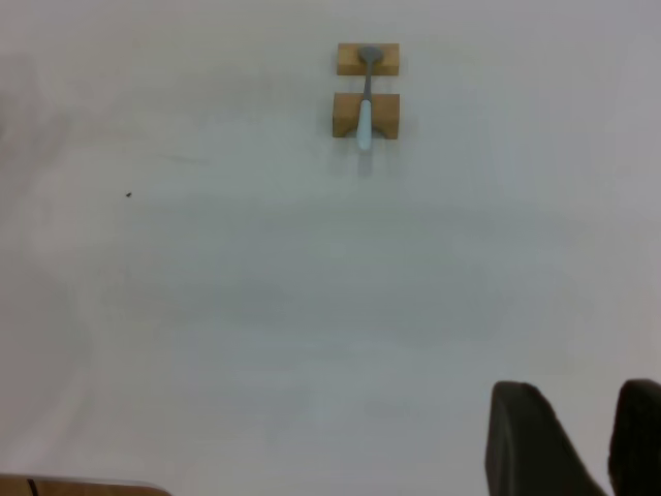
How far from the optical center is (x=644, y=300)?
1.639ft

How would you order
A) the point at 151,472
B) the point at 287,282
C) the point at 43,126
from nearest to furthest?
1. the point at 151,472
2. the point at 287,282
3. the point at 43,126

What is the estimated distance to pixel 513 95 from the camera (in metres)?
0.601

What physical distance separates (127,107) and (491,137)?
13.55 inches

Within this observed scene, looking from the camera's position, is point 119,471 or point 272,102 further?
point 272,102

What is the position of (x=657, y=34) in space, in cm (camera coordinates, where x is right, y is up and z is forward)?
(33.3, 22.0, 63.4)

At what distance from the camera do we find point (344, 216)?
54.3 centimetres

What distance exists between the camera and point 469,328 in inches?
19.36

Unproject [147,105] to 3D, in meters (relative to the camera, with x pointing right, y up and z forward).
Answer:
(-0.171, 0.142, 0.607)

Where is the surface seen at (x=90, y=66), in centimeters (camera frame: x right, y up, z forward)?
(-23.4, 18.7, 63.3)

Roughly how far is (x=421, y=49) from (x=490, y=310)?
0.286m

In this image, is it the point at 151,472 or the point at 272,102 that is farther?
the point at 272,102

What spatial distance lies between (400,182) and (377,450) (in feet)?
0.763

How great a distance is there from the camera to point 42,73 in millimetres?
630

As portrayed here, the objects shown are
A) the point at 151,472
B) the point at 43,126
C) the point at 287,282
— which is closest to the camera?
the point at 151,472

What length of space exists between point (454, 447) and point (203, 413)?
0.183 m

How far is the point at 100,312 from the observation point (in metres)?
0.506

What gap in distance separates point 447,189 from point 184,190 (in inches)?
9.18

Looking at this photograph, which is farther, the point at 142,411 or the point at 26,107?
the point at 26,107

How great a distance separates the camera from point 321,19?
0.656 m

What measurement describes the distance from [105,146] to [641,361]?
0.488m

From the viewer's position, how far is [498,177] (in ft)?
1.830

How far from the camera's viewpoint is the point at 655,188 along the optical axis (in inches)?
21.58
